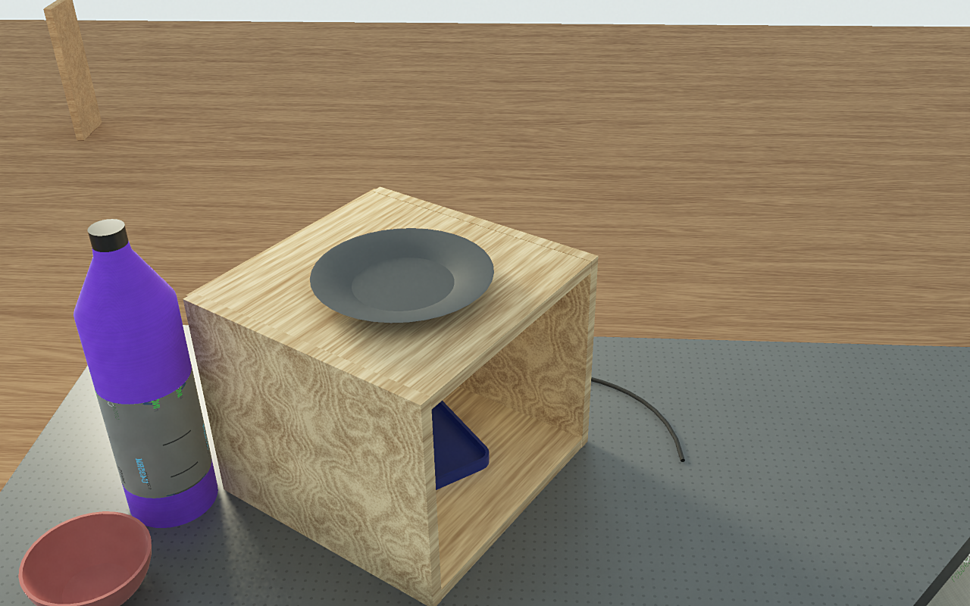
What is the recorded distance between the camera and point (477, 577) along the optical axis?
90.3cm

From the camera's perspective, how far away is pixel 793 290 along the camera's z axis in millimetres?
2963

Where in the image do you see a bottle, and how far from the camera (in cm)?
[144,382], 86.9 cm

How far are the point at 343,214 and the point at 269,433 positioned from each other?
247 mm

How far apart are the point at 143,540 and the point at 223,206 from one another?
271.5 centimetres

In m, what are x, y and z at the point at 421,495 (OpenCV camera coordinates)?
(-0.052, 0.157, 0.802)

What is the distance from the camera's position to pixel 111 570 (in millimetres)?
911

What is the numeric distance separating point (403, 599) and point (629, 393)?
1.238ft

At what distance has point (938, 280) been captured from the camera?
299.9cm

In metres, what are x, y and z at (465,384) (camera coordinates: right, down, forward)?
(-0.022, 0.093, 1.117)

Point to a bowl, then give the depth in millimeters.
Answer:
[87,561], 915 millimeters

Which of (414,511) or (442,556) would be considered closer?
(414,511)

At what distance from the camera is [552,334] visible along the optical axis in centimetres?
100.0

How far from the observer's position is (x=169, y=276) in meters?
3.08

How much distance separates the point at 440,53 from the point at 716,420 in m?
4.04

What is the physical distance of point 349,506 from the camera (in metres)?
0.88

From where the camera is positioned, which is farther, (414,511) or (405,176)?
(405,176)

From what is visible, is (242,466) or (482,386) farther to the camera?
(482,386)

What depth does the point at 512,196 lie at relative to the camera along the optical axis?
11.551 ft
